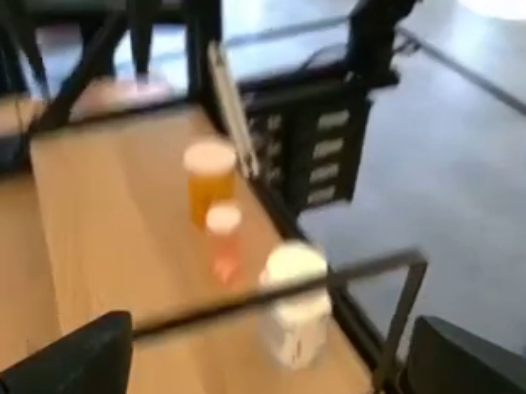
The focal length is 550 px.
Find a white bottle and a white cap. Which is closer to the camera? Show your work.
White bottle: pixel (295, 318), depth ≈ 35.1 cm
White cap: pixel (208, 154), depth ≈ 47.3 cm
Depths: 35.1 < 47.3
Answer: white bottle
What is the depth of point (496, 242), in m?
1.71
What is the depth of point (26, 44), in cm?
30.2
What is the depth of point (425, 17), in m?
3.00
